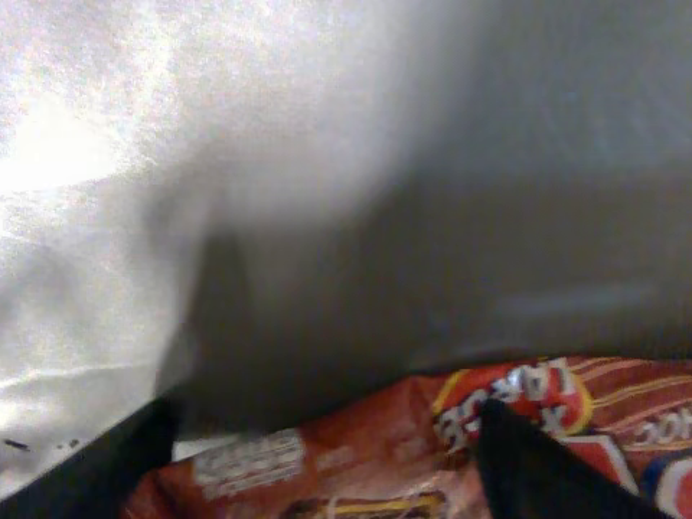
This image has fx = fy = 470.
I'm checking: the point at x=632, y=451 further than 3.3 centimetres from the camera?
Yep
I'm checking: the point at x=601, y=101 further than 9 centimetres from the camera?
Nope
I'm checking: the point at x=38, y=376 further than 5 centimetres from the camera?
Yep
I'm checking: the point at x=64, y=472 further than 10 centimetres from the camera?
Nope
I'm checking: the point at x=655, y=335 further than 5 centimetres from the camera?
Yep
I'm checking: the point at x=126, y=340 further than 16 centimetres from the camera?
Nope
